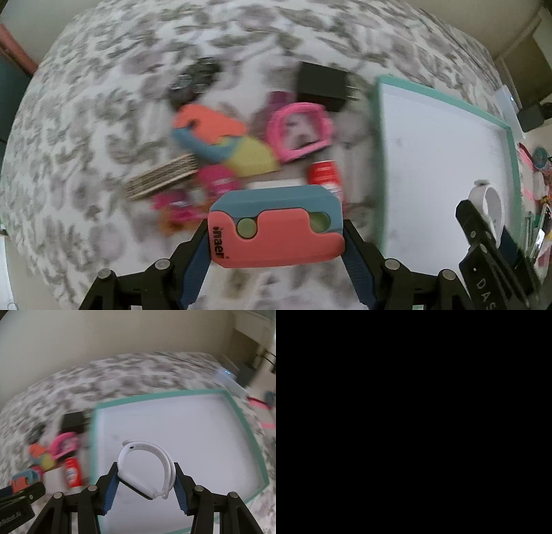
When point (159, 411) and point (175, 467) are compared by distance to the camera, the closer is point (175, 467).
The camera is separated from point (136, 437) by 211 millimeters.
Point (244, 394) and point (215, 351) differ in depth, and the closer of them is point (244, 394).
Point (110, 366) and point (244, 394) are 421 millimeters apart.
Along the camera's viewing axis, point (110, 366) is 372 millimeters out.
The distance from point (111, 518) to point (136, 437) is 143 millimeters.
